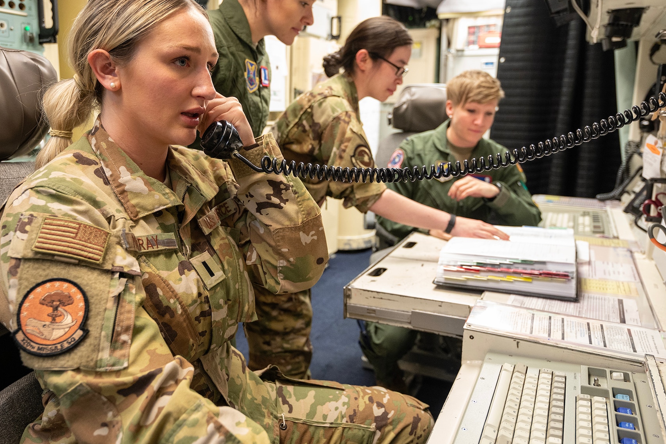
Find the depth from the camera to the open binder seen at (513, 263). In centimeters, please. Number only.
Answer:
129.1
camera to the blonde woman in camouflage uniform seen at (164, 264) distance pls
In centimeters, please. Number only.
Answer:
91.3
